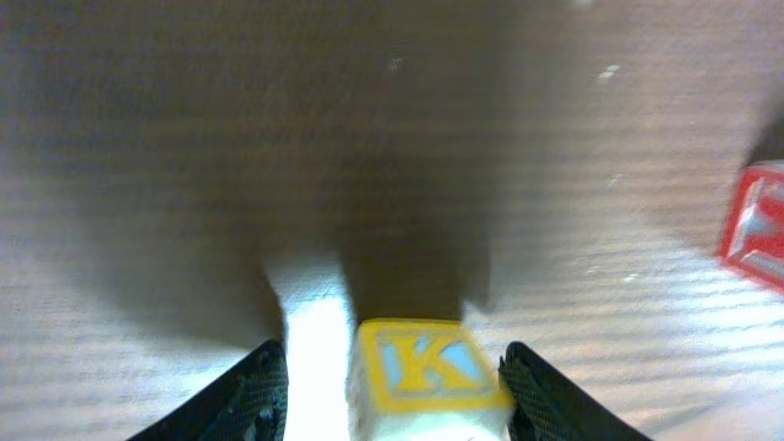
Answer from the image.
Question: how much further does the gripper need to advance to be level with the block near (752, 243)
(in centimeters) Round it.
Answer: 2 cm ahead.

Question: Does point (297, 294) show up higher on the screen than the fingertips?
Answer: Yes.

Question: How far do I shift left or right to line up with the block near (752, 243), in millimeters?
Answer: 98 mm to the right or so.

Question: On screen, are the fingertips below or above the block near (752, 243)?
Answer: The fingertips appear below the block near (752, 243) in the photo.

